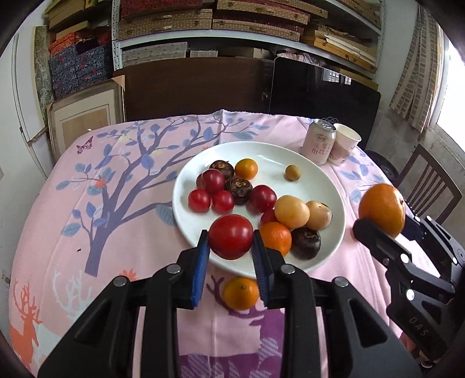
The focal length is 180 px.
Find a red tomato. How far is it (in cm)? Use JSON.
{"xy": [231, 240], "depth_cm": 10.7}
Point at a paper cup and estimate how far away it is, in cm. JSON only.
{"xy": [346, 142], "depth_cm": 31.8}
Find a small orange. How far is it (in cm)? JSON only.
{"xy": [241, 292], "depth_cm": 15.0}
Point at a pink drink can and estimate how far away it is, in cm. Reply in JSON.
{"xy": [318, 145], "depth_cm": 33.2}
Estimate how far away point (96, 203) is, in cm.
24.5
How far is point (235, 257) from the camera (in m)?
0.113
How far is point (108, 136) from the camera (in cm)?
38.3
